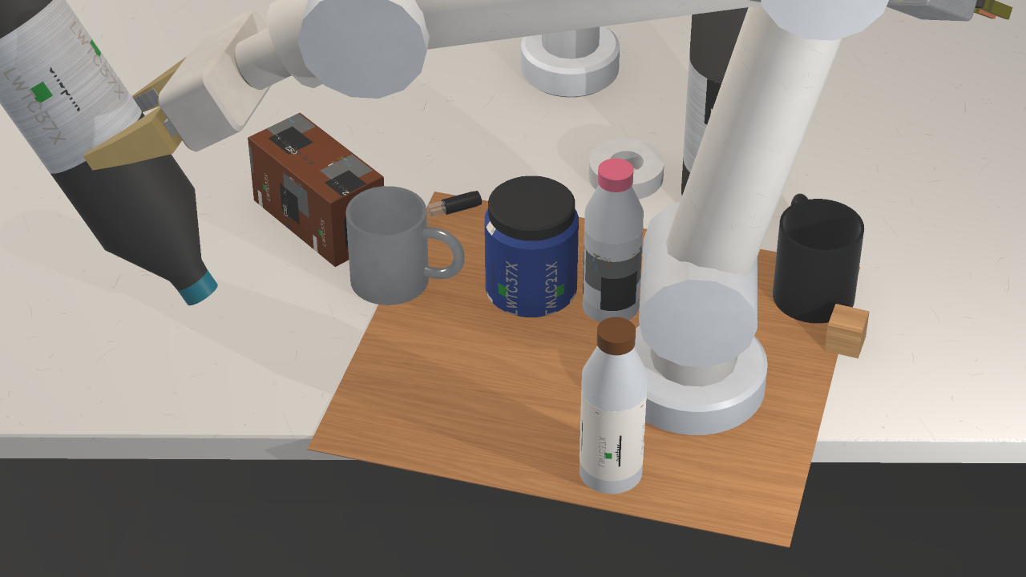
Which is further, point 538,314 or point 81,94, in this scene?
point 538,314

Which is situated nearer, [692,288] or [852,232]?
[692,288]

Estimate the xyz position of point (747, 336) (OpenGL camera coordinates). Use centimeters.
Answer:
(18.8, -3.8, -178.0)

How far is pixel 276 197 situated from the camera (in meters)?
2.045

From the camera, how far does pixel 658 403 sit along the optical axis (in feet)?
6.011

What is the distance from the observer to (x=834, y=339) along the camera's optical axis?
75.37 inches

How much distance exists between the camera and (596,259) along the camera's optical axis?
75.21 inches

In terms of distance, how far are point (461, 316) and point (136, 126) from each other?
0.396 metres

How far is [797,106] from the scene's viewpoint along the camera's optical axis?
5.420 feet

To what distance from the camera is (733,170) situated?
169.3 centimetres

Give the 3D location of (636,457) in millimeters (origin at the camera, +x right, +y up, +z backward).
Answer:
(99, -136, -1781)

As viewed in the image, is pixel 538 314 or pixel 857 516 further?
pixel 857 516

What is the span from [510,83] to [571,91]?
66mm

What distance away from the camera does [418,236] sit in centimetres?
193.8

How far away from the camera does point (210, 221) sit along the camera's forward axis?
206.3 cm

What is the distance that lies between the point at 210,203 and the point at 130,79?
0.733 ft

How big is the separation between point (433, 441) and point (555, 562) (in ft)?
3.768
